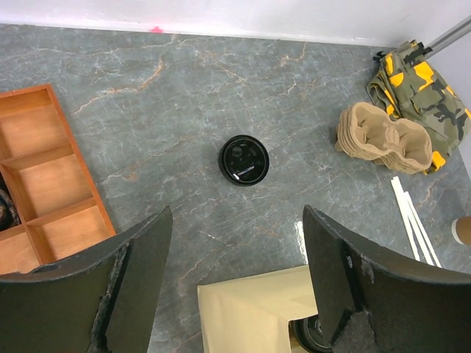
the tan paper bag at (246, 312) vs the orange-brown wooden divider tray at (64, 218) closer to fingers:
the tan paper bag
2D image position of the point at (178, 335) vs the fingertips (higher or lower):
lower
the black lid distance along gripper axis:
269 millimeters
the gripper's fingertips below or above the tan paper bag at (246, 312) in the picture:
above
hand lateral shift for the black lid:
right 11 millimeters
